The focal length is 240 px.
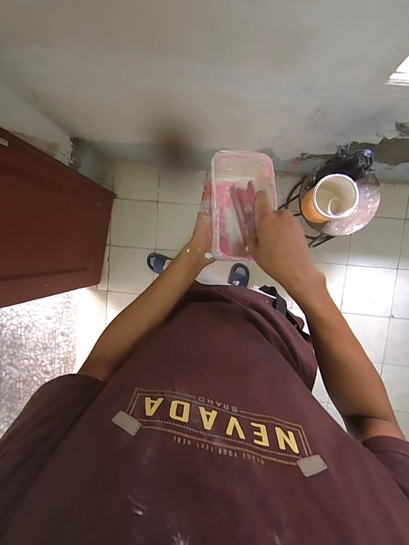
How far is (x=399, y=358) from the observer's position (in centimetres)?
149.4

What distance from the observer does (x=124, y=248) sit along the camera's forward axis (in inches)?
61.27

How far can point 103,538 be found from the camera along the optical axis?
0.463 ft

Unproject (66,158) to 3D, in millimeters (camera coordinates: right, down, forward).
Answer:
(-698, -575, 1228)

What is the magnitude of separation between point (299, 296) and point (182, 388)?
0.188 m

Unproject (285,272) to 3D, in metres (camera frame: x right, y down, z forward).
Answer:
(0.109, 0.000, 0.320)

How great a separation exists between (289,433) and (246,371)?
8.8 cm

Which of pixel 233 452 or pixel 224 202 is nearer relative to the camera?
pixel 233 452

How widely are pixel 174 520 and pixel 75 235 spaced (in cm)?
124.9

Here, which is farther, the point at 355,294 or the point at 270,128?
the point at 355,294

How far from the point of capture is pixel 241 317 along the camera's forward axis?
1.332 ft

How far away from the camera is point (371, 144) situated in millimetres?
1031

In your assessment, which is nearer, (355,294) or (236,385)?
(236,385)

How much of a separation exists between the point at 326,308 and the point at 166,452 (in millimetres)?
252

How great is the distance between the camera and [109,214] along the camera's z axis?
5.012ft

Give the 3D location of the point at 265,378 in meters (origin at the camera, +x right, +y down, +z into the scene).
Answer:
(0.076, 0.133, 0.296)

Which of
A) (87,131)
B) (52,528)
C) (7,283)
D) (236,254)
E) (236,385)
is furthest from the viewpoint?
(87,131)

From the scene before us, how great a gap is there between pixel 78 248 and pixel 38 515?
1220mm

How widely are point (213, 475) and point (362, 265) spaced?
5.529 ft

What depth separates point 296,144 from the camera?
3.655 feet

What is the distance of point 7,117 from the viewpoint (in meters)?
0.933

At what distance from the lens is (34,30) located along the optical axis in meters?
0.677

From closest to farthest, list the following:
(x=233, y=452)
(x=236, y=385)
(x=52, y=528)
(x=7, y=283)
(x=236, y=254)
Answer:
1. (x=52, y=528)
2. (x=233, y=452)
3. (x=236, y=385)
4. (x=236, y=254)
5. (x=7, y=283)
